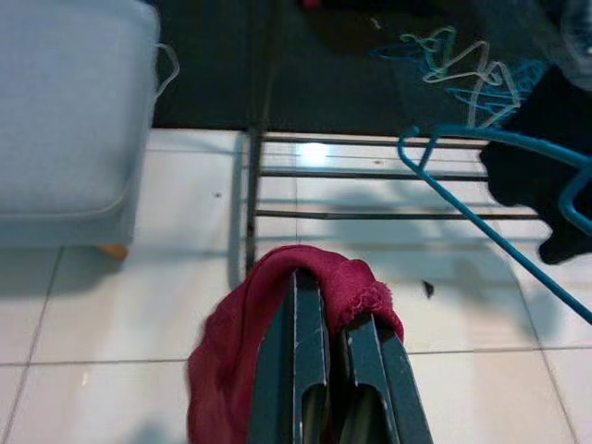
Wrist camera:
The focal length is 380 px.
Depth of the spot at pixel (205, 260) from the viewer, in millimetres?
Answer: 919
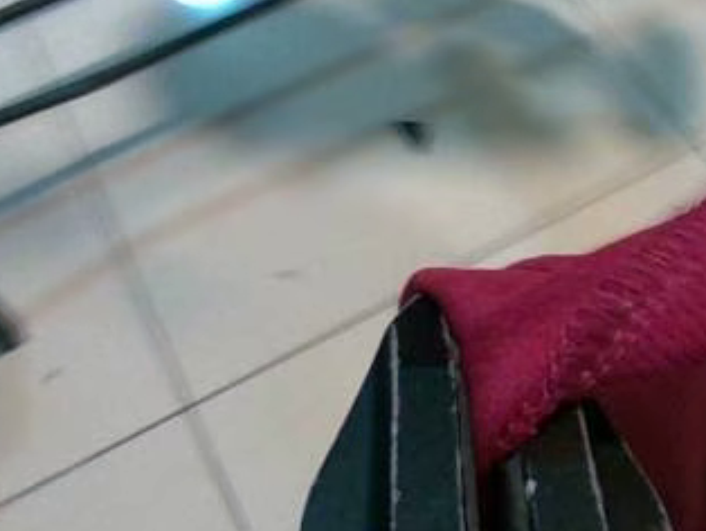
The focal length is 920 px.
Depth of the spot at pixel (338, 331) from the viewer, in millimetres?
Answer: 889
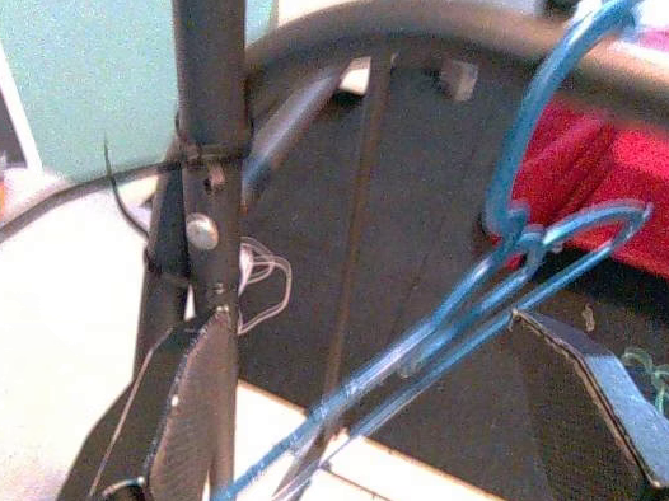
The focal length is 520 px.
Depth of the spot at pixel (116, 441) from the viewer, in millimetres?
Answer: 71
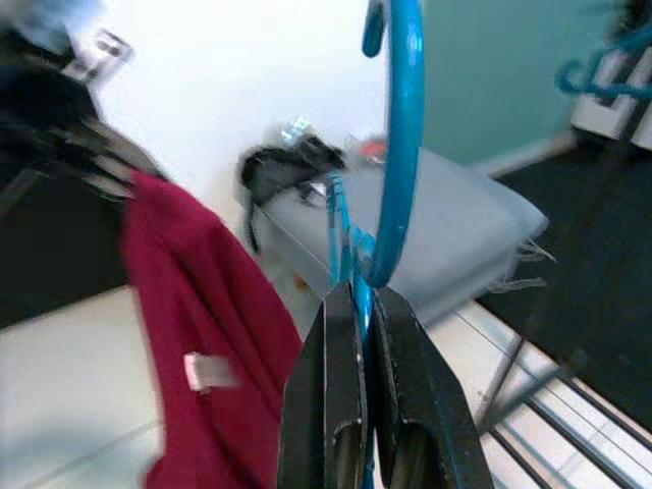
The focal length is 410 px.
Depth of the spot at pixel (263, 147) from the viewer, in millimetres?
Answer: 1123
